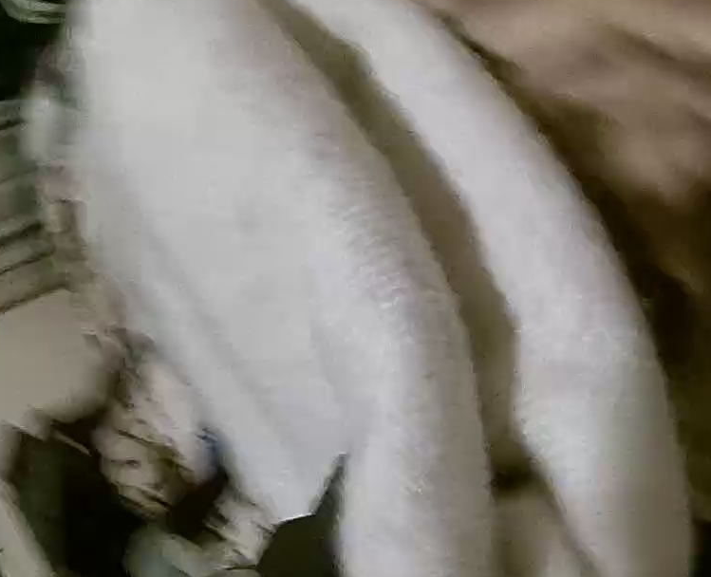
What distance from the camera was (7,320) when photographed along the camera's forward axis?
1.663 metres

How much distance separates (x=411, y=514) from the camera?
0.257 feet

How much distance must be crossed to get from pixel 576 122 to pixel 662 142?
2.2 cm

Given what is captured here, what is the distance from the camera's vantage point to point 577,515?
0.077 metres

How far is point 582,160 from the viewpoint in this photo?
126 mm

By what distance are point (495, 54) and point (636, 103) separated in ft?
0.138

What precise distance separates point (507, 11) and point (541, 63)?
1.6 cm

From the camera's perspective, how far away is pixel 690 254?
111 mm

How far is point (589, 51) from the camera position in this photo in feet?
0.375

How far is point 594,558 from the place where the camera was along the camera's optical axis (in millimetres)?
74

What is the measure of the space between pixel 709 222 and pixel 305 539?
10.0 cm

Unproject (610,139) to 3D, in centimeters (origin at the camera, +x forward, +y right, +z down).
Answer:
(11.8, 5.5, -3.4)

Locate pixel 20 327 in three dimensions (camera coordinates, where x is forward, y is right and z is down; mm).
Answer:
(1667, -1102, 106)

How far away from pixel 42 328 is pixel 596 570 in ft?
6.379

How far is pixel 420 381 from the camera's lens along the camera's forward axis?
85mm

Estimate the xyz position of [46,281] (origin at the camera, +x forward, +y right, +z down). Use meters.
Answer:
(1.717, -1.018, -0.035)

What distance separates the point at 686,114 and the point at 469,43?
63mm

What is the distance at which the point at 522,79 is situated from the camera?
0.133 meters
